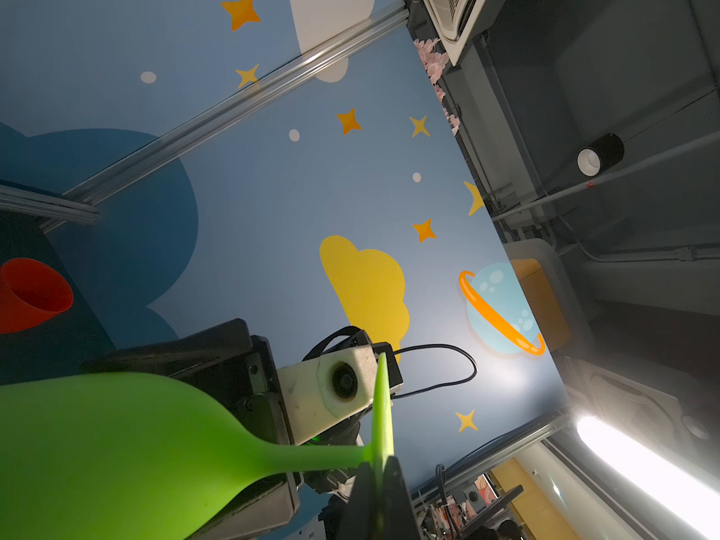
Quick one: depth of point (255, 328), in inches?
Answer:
about 30.2 inches
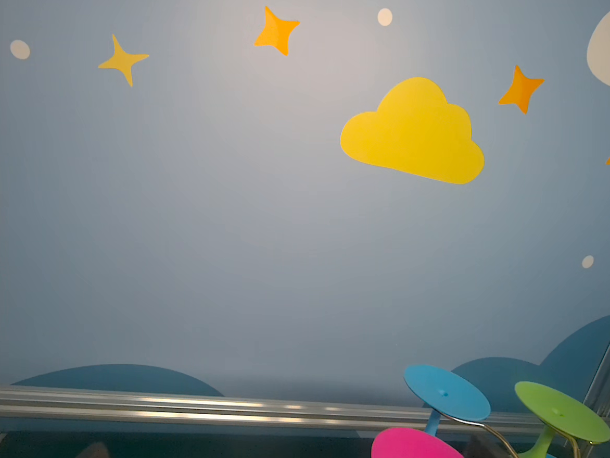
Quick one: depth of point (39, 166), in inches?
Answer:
about 17.4 inches
